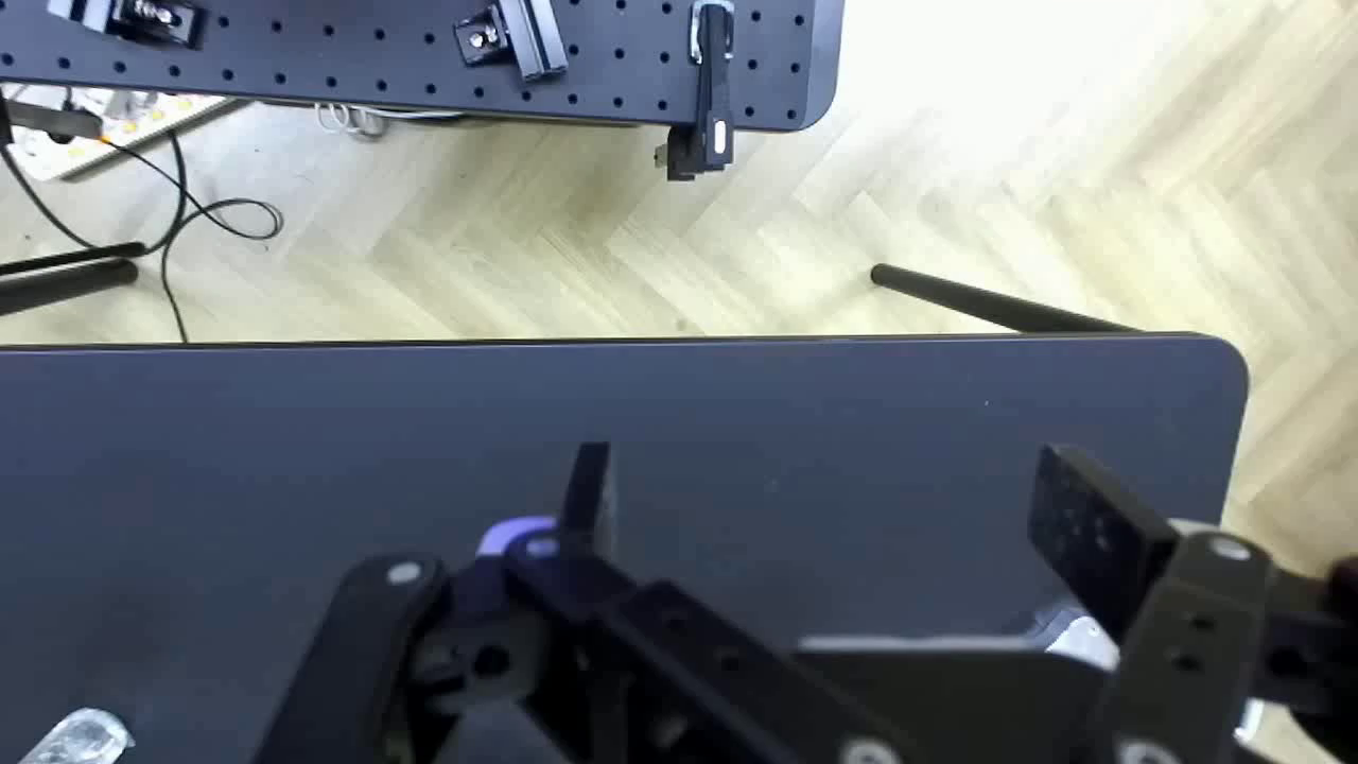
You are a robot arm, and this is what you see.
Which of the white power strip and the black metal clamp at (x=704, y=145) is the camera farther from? white power strip
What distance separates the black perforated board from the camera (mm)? 523
